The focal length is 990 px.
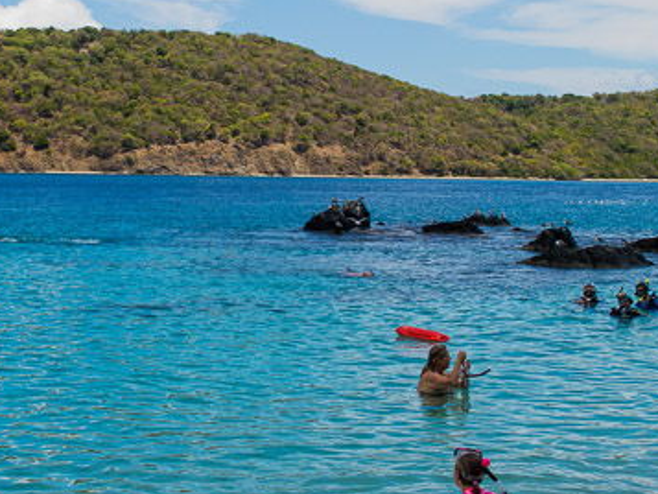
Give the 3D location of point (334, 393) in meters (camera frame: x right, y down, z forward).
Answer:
(0.07, 2.70, 18.75)

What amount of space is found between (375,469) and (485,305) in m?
19.4

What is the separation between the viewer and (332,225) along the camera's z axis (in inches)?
2608

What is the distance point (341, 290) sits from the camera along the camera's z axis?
36.1m

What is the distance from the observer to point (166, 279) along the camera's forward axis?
126 ft

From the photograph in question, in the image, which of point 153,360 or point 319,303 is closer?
point 153,360

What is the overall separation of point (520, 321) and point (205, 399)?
13483 millimetres

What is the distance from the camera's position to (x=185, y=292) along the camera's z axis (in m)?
34.4

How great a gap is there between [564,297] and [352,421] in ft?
66.4

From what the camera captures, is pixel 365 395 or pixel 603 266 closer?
pixel 365 395

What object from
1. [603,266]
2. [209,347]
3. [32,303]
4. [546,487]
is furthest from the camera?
[603,266]

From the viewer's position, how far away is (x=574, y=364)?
2246cm

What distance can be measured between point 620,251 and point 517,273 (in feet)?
26.0

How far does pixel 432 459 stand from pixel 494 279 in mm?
27101

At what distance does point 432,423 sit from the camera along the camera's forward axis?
16.6 metres

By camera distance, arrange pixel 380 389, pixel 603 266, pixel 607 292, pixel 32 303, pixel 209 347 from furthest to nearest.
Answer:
pixel 603 266 → pixel 607 292 → pixel 32 303 → pixel 209 347 → pixel 380 389

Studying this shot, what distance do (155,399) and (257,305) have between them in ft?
44.9

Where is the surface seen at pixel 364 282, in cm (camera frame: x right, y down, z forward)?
(129, 135, 3845)

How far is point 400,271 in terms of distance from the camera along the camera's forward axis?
142 ft

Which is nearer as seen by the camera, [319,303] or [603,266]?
[319,303]

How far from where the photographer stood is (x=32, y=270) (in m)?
40.3

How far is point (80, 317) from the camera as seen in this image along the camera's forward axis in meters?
27.8

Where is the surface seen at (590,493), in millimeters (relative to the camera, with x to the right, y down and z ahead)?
(3237, 3059, 13132)
